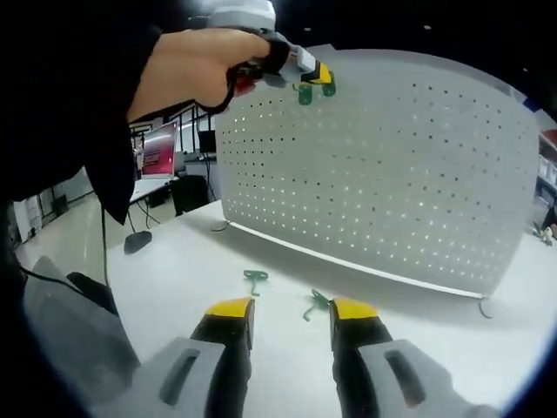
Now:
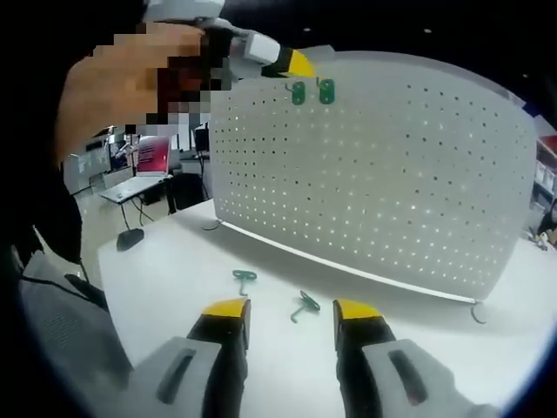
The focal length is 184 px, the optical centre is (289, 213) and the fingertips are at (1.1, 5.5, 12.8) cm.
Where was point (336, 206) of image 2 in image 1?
[345, 205]
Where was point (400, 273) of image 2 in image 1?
[409, 270]
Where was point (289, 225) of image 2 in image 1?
[298, 224]
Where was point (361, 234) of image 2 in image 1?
[370, 232]
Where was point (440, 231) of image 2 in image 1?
[447, 227]
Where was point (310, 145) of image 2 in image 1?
[317, 145]
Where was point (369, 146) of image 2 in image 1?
[376, 145]
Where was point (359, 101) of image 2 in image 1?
[364, 100]
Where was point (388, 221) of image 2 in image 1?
[396, 218]
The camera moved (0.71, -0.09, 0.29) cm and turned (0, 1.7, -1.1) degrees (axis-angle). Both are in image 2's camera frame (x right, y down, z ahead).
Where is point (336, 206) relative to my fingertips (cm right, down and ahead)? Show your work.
Same point in image 1: (345, 205)
Lens distortion: small
With the camera's turn undone = (345, 205) rotated by (0, -1.7, 1.1) degrees = (339, 206)
Disparity in x = 339 − 336 = 3 px, too small to triangulate
Estimated depth ≈ 30.4 cm
Right of the camera ≈ 8.0 cm
Down from the camera ≈ -1.1 cm
Offset = (right, down, depth) − fingertips = (8.0, -1.1, 30.4) − (1.1, 5.5, 12.8) = (6.9, -6.6, 17.6) cm
Between the fingers? no
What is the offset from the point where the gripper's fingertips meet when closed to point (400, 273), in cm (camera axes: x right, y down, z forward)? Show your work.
Same point in image 1: (409, 270)
Lens distortion: too large to triangulate
Estimated depth ≈ 27.3 cm
Right of the camera ≈ 20.0 cm
Down from the camera ≈ 10.9 cm
Offset = (right, down, depth) − fingertips = (20.0, 10.9, 27.3) − (1.1, 5.5, 12.8) = (18.9, 5.4, 14.5) cm
Between the fingers? no
